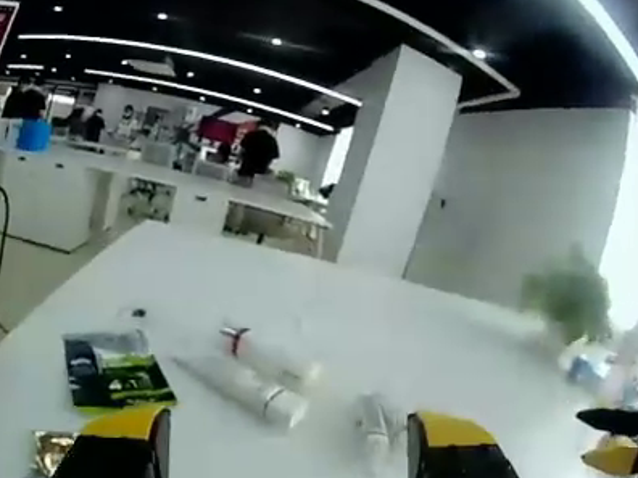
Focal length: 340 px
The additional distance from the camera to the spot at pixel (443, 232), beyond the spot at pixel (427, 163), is 0.58 m.
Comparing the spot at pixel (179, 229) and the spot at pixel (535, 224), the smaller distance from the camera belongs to the spot at pixel (179, 229).
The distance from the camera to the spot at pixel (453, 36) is 2.49 m.
